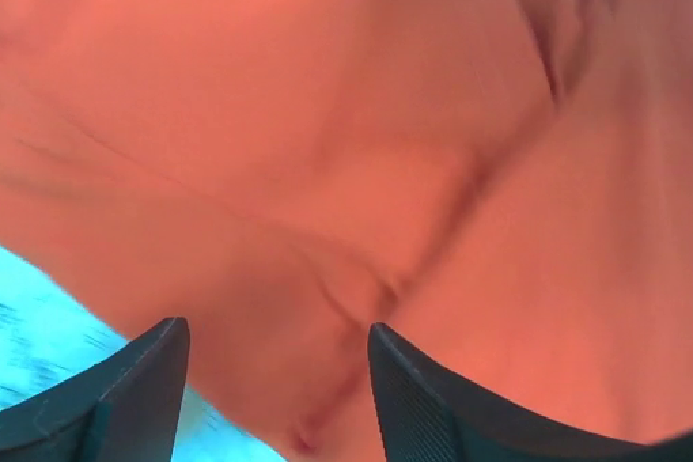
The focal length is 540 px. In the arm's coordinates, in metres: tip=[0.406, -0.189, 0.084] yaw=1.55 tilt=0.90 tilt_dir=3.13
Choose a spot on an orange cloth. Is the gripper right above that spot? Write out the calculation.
Orange cloth: pixel (284, 141)
Where the gripper would land: (277, 316)
Offset right in the picture: about 0.002 m
Offset up in the picture: about 0.070 m
Picture right, in the arm's axes = (cos(yaw), sin(yaw)) = (cos(1.55), sin(1.55)) = (0.021, 1.000)
Picture up, in the arm's axes = (-sin(yaw), cos(yaw)) = (-1.000, 0.021)
Move = offset right * picture right + offset up * picture up = 0.002 * (0.021, 1.000) + 0.070 * (-1.000, 0.021) = (-0.070, 0.003) m
New position = tip + move = (0.406, -0.189) + (-0.070, 0.003) = (0.336, -0.186) m
Length of the move = sqrt((-0.070)^2 + 0.003^2) = 0.070 m
Lined up (within 0.02 m)? 0.070 >= 0.02, so no
